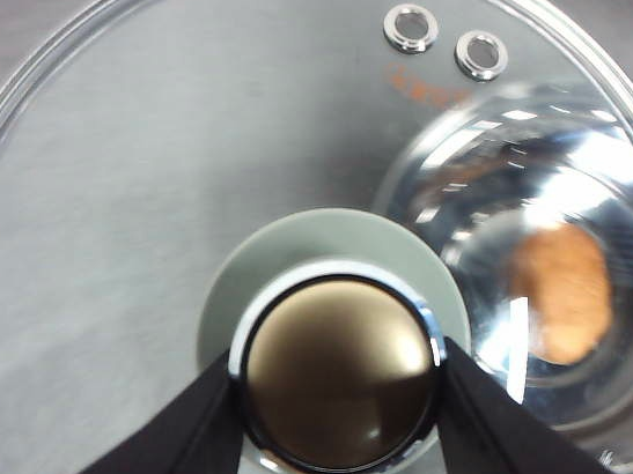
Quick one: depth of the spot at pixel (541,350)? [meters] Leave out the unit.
0.356
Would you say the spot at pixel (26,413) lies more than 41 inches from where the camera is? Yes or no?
No
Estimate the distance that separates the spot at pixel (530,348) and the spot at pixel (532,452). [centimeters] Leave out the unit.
30.4
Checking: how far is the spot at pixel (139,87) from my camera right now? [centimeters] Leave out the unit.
51.0
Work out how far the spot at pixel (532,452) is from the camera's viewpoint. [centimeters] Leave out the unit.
7.7
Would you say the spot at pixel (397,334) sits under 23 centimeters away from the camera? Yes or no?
Yes
